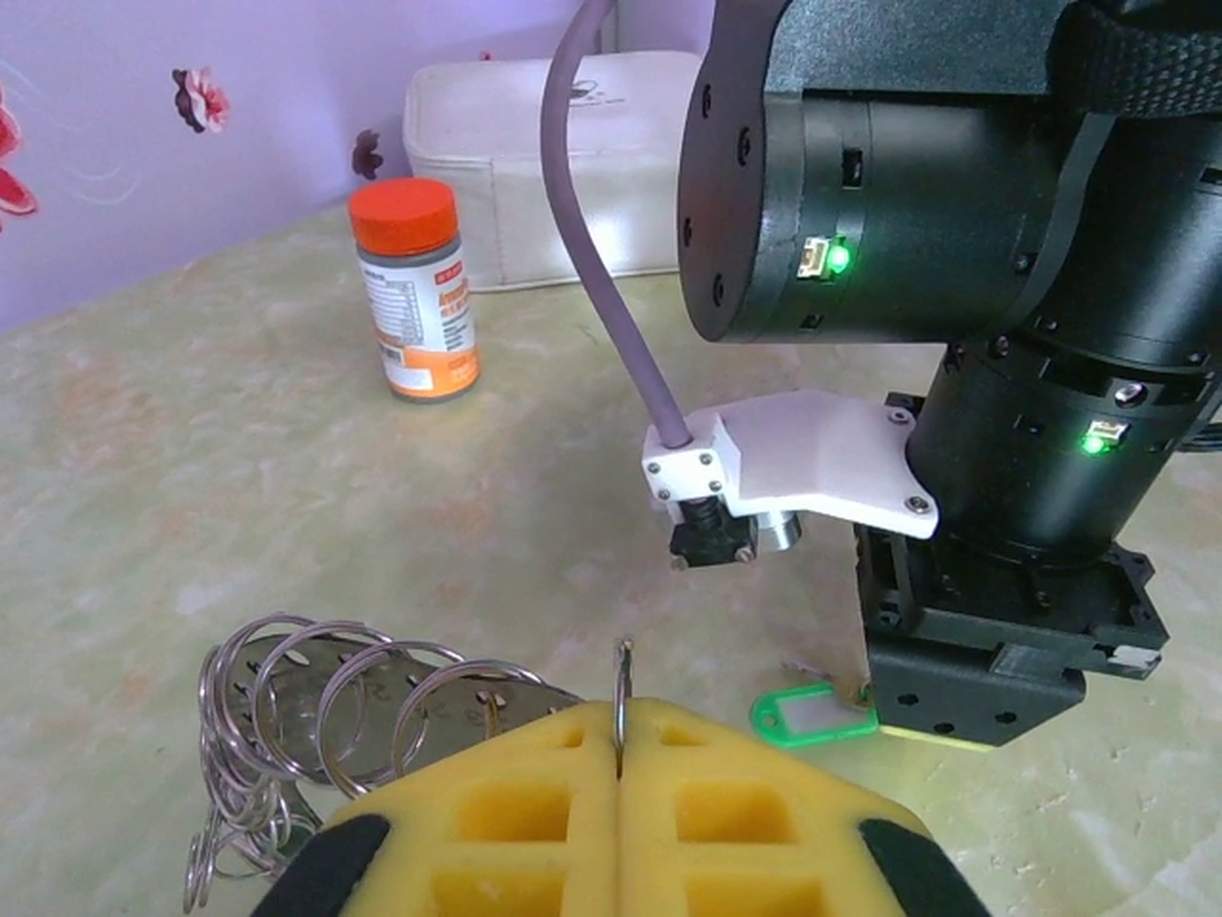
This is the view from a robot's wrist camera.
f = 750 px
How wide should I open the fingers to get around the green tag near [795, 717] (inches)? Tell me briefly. The estimated width of the green tag near [795, 717] is 0.8 inches.
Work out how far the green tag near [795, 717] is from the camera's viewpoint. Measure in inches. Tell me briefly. Seen from the camera, the green tag near [795, 717] lies at a depth of 10.7 inches.
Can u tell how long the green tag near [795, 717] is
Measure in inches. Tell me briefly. The object referred to as the green tag near [795, 717] is roughly 1.4 inches long.
